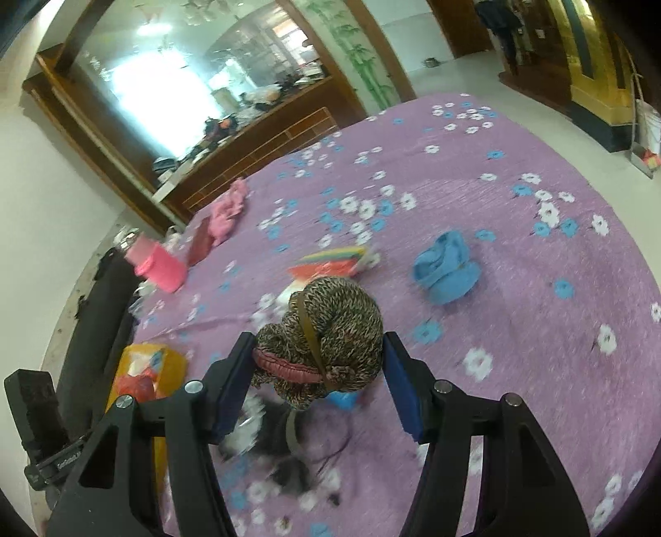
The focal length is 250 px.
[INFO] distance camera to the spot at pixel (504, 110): 1.289 m
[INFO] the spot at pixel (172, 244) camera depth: 1.090 m
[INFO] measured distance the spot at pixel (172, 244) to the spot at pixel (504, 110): 2.466 m
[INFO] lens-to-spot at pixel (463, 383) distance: 0.144 m
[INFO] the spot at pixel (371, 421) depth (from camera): 0.164 m
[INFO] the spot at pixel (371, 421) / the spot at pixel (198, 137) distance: 1.499 m
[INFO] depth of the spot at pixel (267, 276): 0.336 m
